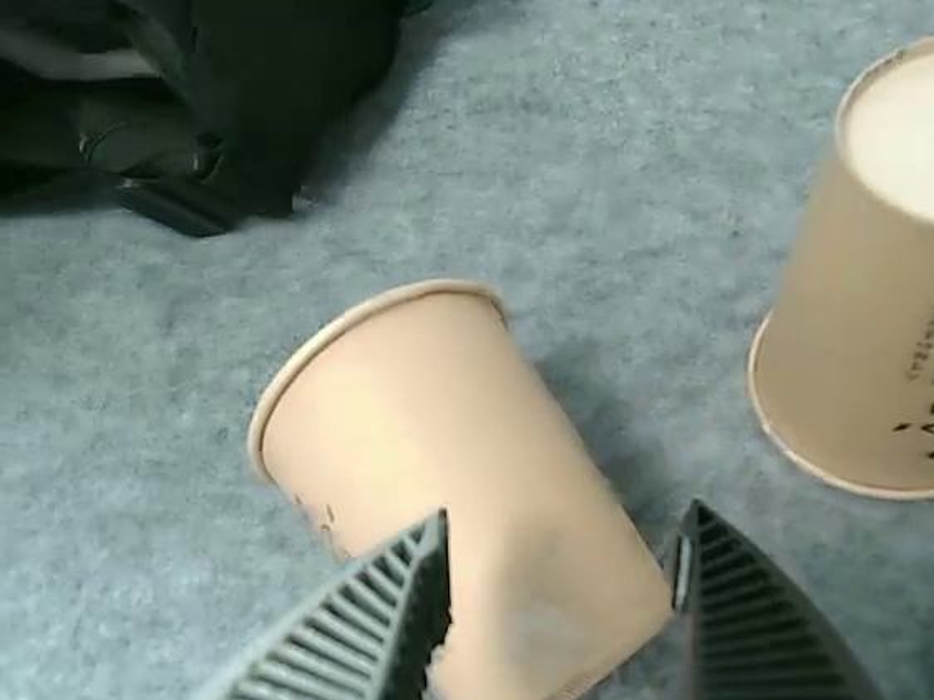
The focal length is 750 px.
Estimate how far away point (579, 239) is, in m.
0.265
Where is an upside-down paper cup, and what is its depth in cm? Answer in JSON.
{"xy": [928, 264], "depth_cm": 13.7}
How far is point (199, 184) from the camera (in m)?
0.265
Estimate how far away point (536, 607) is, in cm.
15.0
